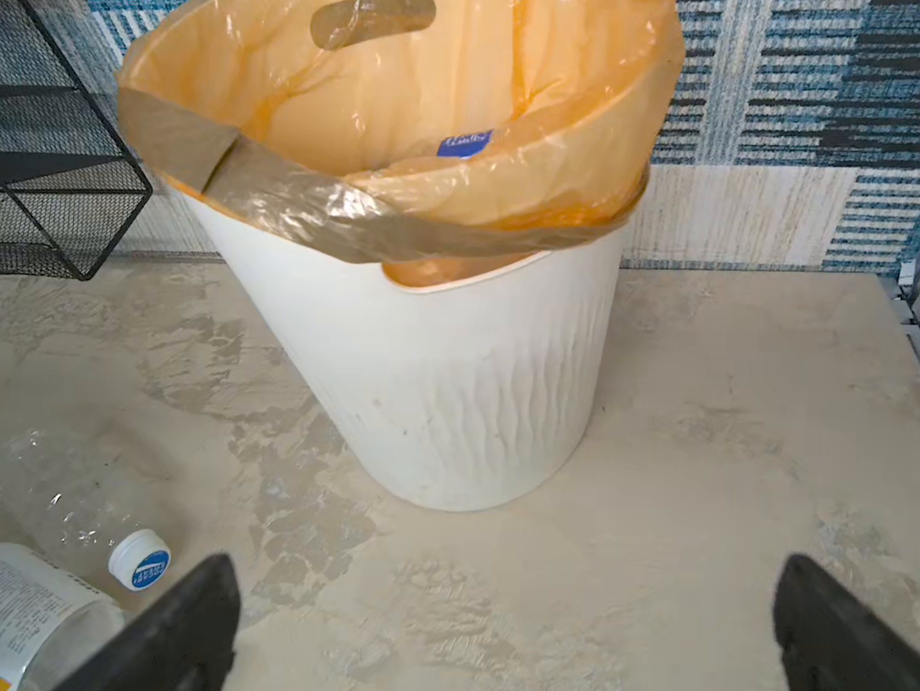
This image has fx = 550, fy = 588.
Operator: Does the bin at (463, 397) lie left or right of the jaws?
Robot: left
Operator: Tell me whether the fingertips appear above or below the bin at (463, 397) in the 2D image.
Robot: below
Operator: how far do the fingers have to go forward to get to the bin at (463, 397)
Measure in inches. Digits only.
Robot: 7.1
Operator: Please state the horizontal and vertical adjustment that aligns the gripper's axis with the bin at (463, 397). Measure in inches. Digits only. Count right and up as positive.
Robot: (-1.1, -3.7)
